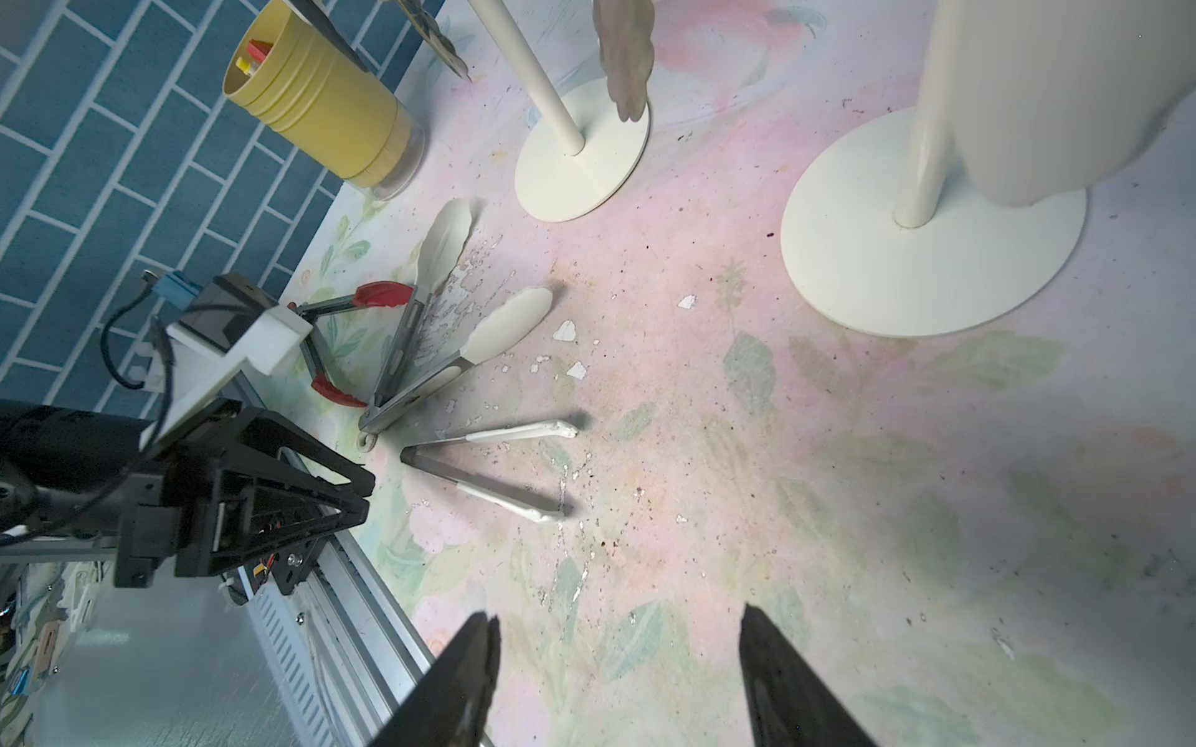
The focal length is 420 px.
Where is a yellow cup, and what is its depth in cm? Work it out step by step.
Position in the image: (326, 104)
Edges: (298, 147), (356, 66)
Size in the image = √((356 - 298)² + (147 - 66)²) = 100 px
Physical size ≈ 9.9 cm
Distance = focal length × physical size / size in the image = 420 × 9.9 / 100 = 41.6 cm
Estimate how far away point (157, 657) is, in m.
0.484
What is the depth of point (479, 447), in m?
0.351
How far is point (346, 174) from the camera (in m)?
0.487
